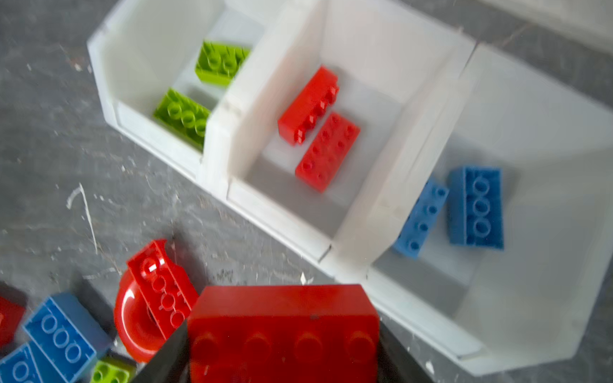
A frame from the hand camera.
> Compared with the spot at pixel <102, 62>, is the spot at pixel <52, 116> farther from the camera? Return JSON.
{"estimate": true}
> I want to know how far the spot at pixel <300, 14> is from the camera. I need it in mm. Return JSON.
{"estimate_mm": 172}
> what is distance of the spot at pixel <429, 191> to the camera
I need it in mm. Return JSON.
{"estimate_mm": 211}
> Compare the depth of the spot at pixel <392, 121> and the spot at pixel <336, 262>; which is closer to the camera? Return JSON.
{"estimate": "spot at pixel <336, 262>"}
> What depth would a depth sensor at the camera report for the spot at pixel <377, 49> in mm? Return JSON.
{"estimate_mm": 205}
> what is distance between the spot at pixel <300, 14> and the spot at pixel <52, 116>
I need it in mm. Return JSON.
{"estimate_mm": 281}
